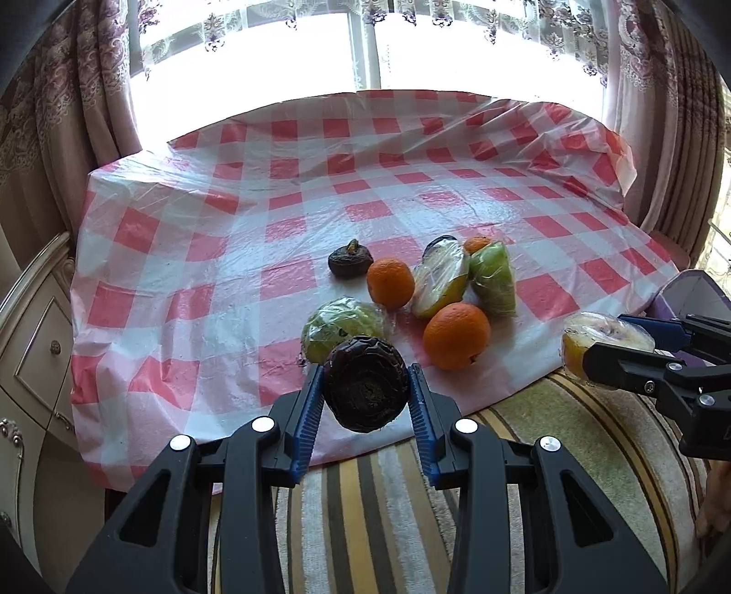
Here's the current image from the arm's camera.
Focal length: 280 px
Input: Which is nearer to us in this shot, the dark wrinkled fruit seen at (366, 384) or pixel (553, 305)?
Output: the dark wrinkled fruit seen at (366, 384)
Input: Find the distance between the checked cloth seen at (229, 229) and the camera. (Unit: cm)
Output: ~37.1 cm
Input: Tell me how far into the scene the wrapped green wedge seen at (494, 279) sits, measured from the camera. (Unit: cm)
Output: ~18.0 cm
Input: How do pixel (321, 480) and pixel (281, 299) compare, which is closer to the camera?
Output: pixel (321, 480)
